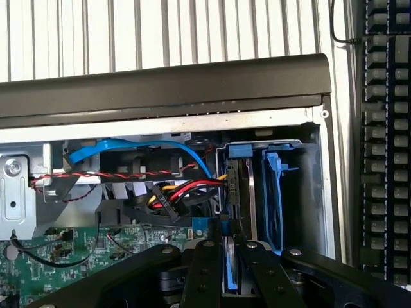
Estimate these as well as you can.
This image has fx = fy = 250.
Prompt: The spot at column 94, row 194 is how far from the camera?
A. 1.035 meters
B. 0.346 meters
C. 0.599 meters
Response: B

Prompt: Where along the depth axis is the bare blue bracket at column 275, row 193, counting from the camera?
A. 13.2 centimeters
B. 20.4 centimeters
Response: B

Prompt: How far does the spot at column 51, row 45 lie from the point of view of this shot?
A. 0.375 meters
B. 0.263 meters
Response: A

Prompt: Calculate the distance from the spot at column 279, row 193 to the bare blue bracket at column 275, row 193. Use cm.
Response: 0.5 centimeters

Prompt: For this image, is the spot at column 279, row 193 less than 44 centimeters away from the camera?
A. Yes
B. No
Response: A

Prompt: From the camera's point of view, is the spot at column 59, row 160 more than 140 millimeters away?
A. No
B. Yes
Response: B

